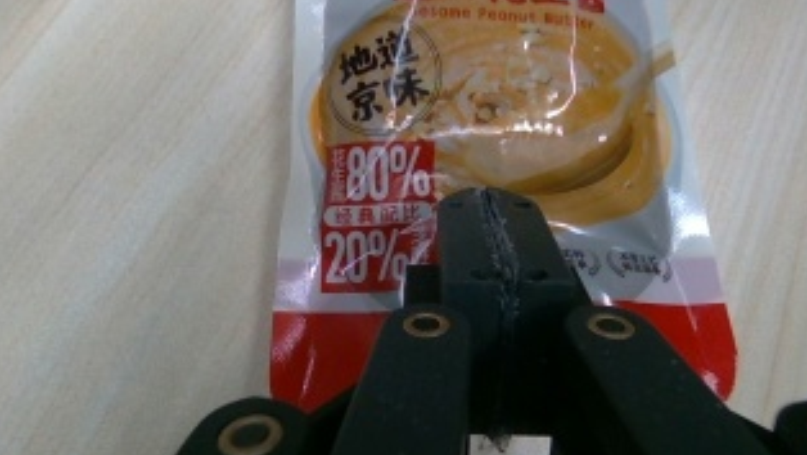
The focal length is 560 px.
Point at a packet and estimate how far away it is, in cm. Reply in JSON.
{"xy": [484, 75], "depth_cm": 11.4}
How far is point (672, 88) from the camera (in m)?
0.138
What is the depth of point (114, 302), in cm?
11.1
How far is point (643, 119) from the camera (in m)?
0.126
